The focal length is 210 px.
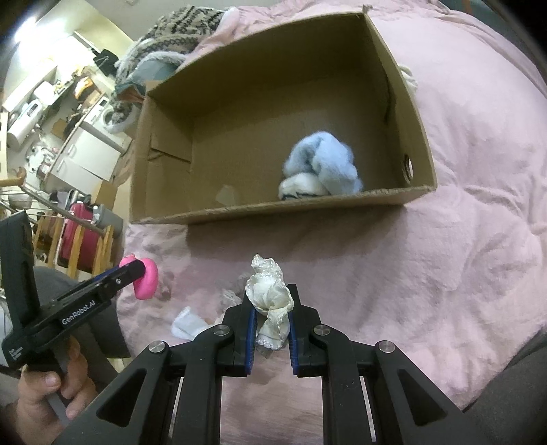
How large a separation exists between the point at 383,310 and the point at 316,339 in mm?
107

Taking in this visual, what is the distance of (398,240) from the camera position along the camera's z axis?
160mm

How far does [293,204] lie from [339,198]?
0.096ft

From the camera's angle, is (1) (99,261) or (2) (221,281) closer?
(2) (221,281)

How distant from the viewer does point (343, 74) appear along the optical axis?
0.19 metres

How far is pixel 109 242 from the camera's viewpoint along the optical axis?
116.6cm

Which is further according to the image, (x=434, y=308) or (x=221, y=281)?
(x=221, y=281)

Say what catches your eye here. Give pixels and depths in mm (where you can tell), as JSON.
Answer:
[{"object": "open cardboard box", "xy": [273, 208]}, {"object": "cream scrunchie", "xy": [270, 294], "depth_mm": 97}]

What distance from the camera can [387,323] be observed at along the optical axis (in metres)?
0.14

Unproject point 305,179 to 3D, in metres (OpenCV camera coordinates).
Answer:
(0.027, -0.047, 0.165)

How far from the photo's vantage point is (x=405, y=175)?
0.507 feet

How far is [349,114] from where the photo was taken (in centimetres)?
20.0

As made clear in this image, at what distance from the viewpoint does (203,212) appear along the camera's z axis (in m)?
0.16

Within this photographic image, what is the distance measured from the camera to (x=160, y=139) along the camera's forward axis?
0.23 meters

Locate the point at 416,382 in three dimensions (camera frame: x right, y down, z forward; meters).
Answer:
(0.047, 0.047, 0.044)

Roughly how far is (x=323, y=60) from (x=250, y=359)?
10.88 inches

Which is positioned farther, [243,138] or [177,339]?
[243,138]

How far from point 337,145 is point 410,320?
14.9 cm
